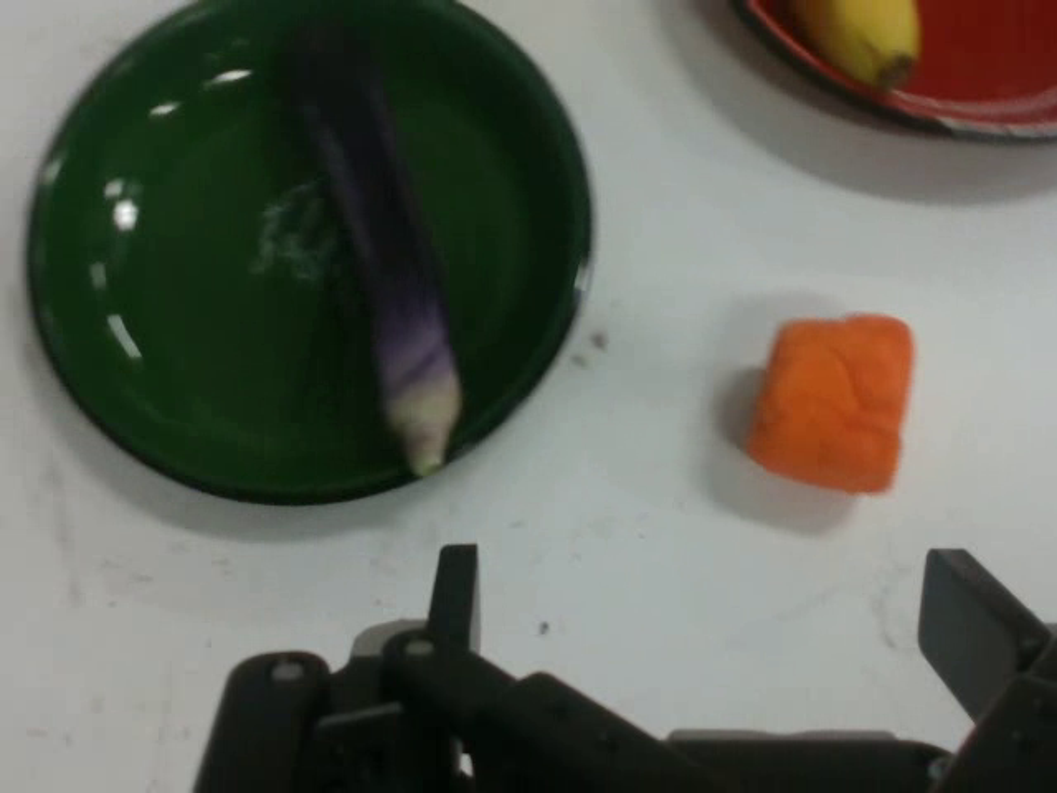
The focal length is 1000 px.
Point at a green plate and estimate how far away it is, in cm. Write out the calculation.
Location: (185, 251)
Edge pixels: (28, 251), (588, 251)
Apparent span = 588 − 28 = 560 px
True span ≈ 21.9 cm
Depth = focal length × true span ÷ apparent span = 1000 × 21.9 ÷ 560 = 39.1 cm
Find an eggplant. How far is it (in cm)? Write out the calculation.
Location: (332, 78)
Edge pixels: (354, 254), (428, 231)
Apparent span = √((428 − 354)² + (254 − 231)²) = 77 px
True span ≈ 3.0 cm
Depth = focal length × true span ÷ apparent span = 1000 × 3.0 ÷ 77 = 39.0 cm
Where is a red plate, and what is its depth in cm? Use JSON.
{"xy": [985, 78], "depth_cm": 41.6}
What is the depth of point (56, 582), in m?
0.387
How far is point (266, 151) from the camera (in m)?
0.429
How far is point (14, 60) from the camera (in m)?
0.448
